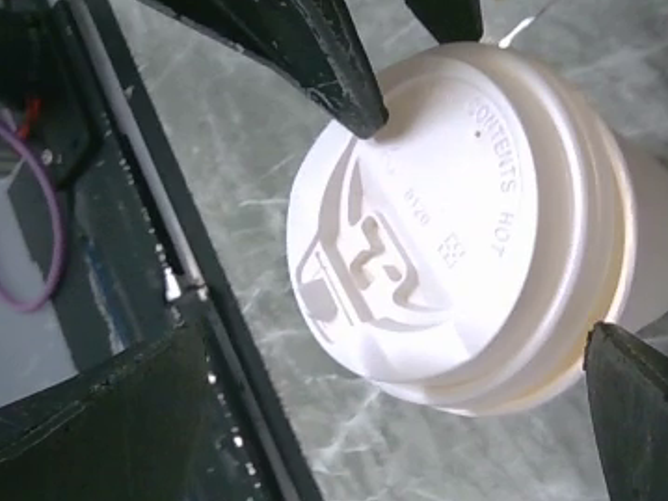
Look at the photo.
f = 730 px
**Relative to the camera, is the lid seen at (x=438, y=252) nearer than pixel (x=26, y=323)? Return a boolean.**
True

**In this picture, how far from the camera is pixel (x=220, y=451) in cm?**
Approximately 41.1 cm.

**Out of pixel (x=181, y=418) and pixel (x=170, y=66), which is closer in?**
Pixel (x=181, y=418).

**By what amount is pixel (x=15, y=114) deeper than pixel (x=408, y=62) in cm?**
Approximately 36.3 cm.

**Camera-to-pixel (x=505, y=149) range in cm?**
Approximately 15.4 cm.

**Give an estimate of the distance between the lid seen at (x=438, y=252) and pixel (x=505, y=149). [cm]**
Approximately 2.8 cm.

